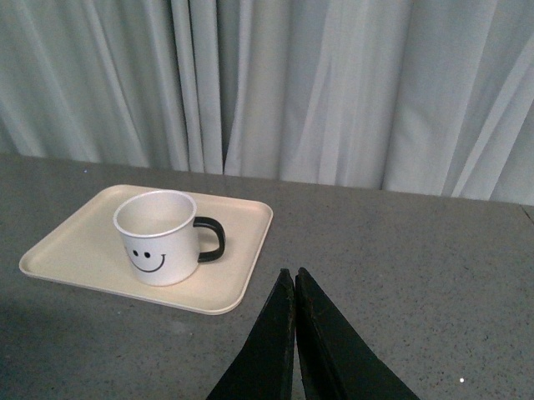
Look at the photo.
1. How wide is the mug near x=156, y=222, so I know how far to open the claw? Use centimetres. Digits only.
10.1
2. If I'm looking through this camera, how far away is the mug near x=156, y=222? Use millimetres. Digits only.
450
